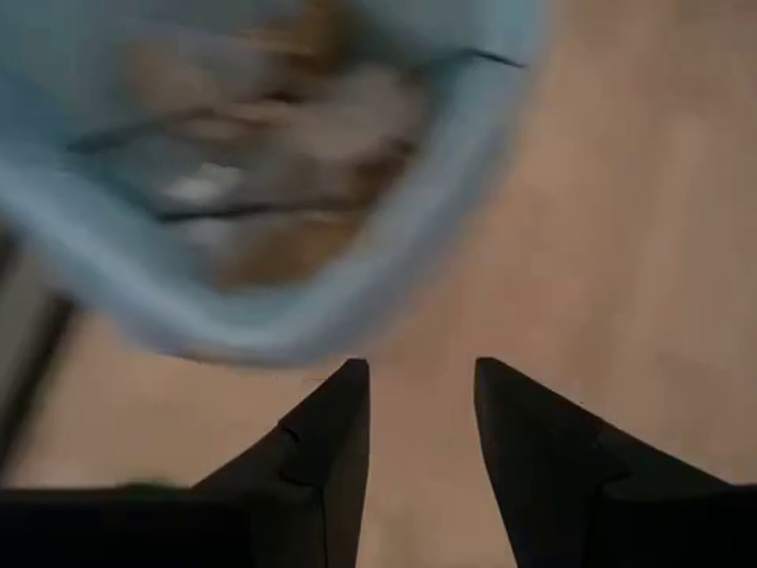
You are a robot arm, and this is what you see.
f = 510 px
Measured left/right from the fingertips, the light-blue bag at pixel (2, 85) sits 175 millimeters to the left.
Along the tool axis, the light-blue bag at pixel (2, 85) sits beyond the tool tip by 139 millimeters.
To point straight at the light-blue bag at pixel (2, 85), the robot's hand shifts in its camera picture up.
